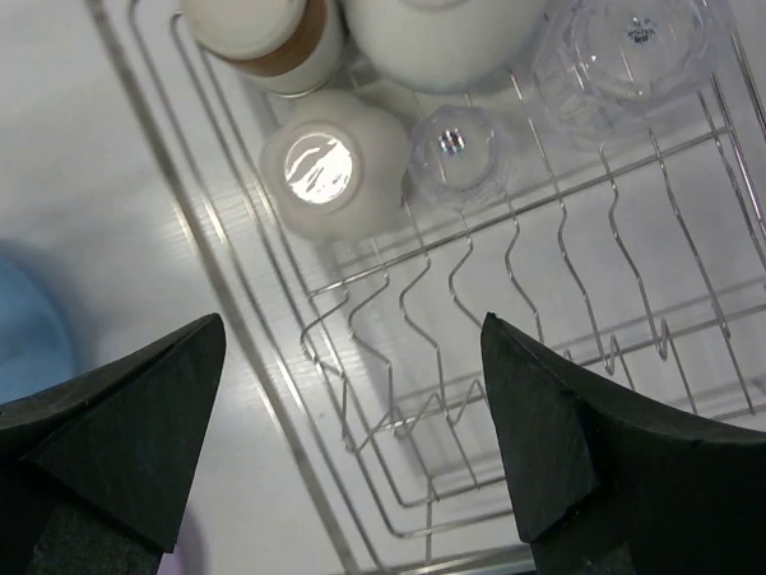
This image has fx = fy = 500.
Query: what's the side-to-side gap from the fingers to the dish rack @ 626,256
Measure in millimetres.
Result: Roughly 175mm to the right.
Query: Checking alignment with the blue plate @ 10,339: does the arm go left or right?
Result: Looks like left.
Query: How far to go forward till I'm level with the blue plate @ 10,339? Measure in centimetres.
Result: 14.4cm.
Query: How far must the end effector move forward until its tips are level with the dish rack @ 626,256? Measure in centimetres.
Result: The dish rack @ 626,256: 13.6cm.
